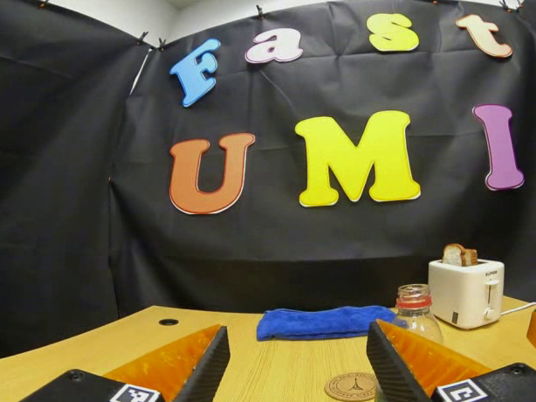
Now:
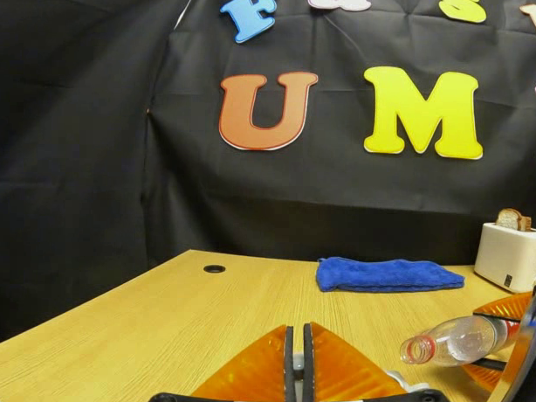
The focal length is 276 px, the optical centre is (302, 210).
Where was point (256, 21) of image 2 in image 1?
[199, 82]
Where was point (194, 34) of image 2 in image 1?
[147, 98]
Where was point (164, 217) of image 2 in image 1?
[131, 278]
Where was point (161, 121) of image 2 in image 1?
[121, 189]
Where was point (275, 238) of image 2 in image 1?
[226, 293]
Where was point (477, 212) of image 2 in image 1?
[422, 252]
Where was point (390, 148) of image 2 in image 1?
[325, 200]
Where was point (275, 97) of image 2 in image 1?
[217, 161]
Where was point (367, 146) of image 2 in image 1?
[302, 201]
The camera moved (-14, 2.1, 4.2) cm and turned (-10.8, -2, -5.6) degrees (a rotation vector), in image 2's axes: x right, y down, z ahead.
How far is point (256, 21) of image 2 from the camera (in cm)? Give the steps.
Match in image 1: (199, 82)
Lens distortion: too large to triangulate
Depth by eye ≈ 79.3 cm
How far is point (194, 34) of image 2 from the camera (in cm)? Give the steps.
Match in image 1: (147, 98)
Lens distortion: too large to triangulate
Depth by eye ≈ 81.7 cm
